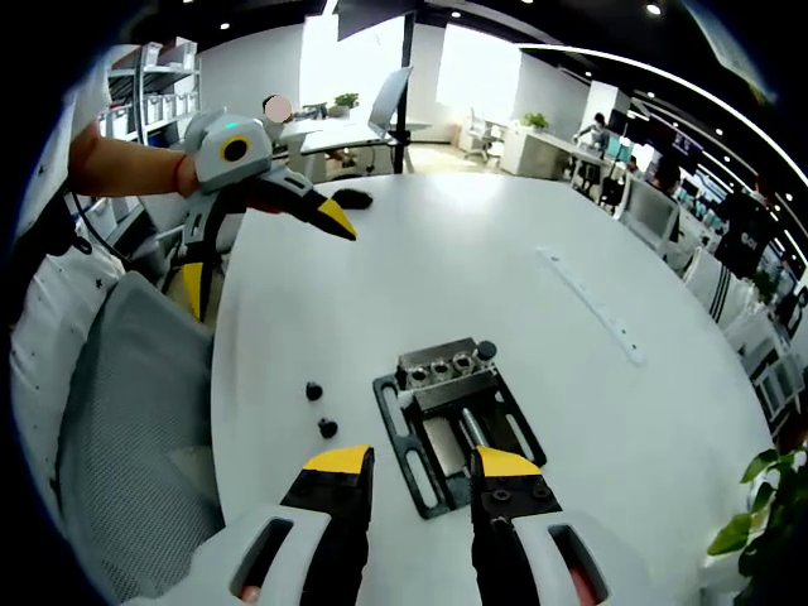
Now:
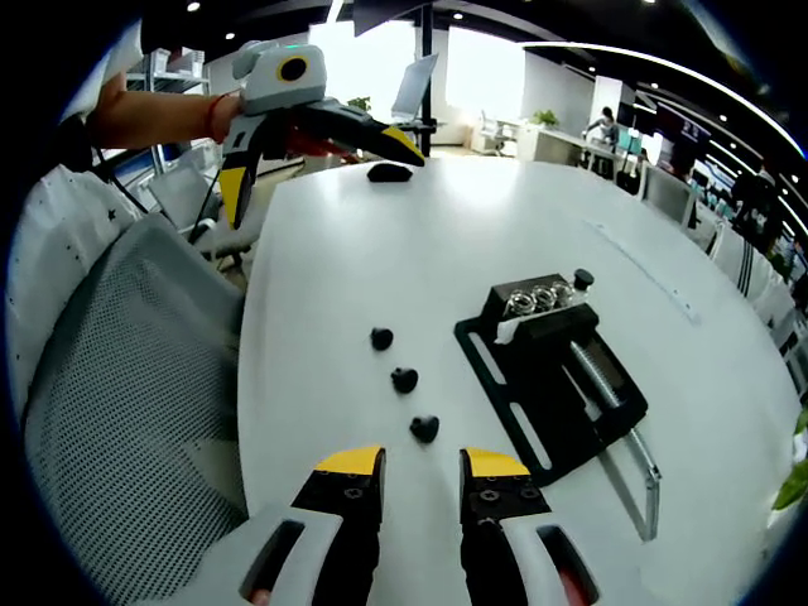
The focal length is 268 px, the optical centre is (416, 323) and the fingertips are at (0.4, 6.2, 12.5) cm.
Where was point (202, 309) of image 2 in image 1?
[180, 350]
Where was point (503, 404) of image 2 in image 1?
[401, 453]
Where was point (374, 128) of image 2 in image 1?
[312, 202]
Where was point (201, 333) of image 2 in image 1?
[179, 366]
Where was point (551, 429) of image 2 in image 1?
[438, 477]
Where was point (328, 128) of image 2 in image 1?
[276, 198]
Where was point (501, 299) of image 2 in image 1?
[404, 370]
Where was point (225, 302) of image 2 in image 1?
[198, 343]
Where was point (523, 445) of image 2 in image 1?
[413, 488]
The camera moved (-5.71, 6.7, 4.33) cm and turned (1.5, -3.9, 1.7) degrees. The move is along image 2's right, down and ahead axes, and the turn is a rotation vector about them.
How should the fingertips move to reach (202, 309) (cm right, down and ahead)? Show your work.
Same point in image 1: (180, 350)
Lens distortion: too large to triangulate
Depth ≈ 21.4 cm
Right of the camera ≈ -22.3 cm
Down from the camera ≈ -1.4 cm
Offset = (right, down, depth) - fingertips = (-22.3, -1.4, 21.4) - (0.4, 6.2, 12.5) = (-22.7, -7.6, 8.9) cm
Between the fingers? no
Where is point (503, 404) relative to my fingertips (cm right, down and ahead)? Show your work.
Same point in image 1: (401, 453)
Lens distortion: too large to triangulate
Depth ≈ 18.0 cm
Right of the camera ≈ 6.2 cm
Down from the camera ≈ 5.9 cm
Offset = (right, down, depth) - fingertips = (6.2, 5.9, 18.0) - (0.4, 6.2, 12.5) = (5.8, -0.3, 5.5) cm
Between the fingers? no
